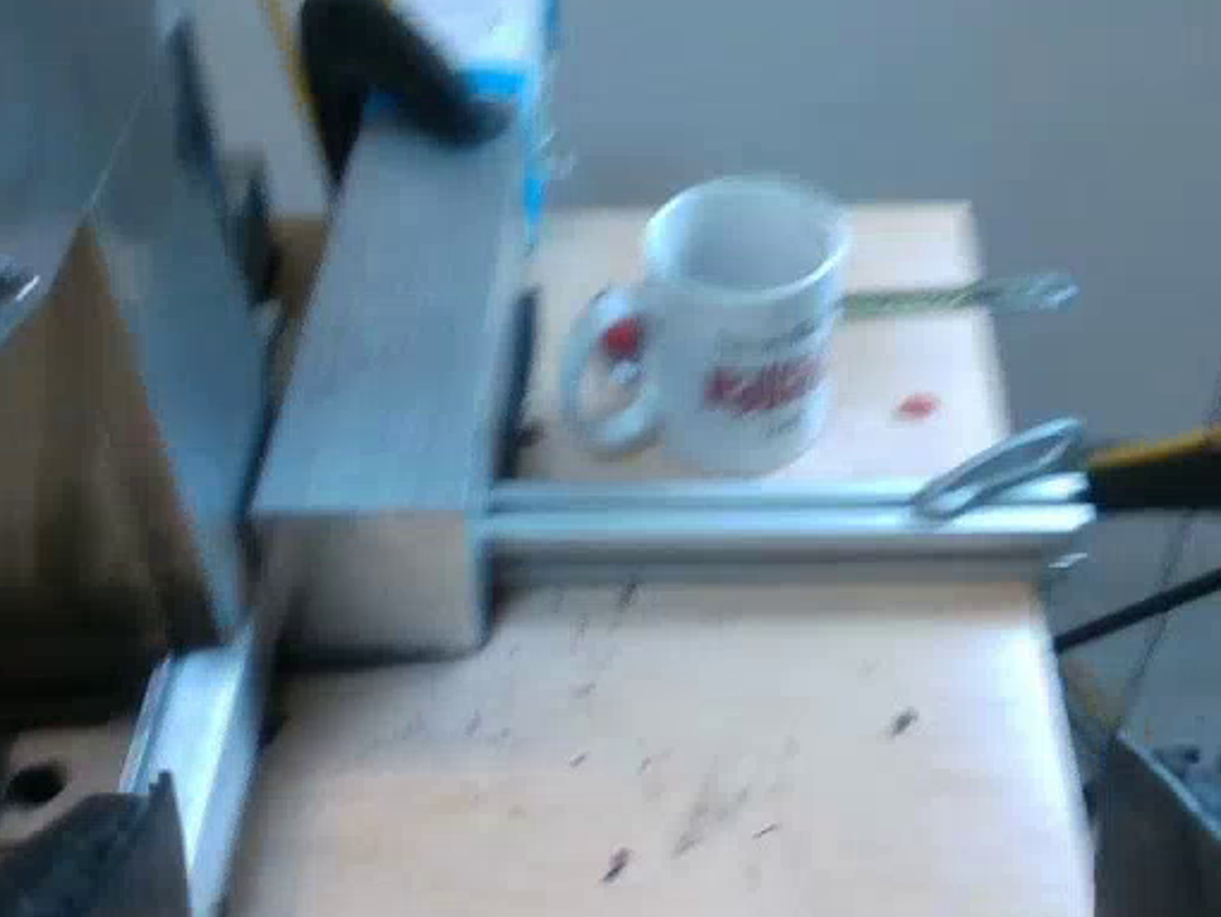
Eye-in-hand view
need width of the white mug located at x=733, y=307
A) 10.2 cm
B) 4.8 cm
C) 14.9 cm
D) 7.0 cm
A
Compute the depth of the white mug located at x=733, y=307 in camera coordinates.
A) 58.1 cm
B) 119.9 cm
A
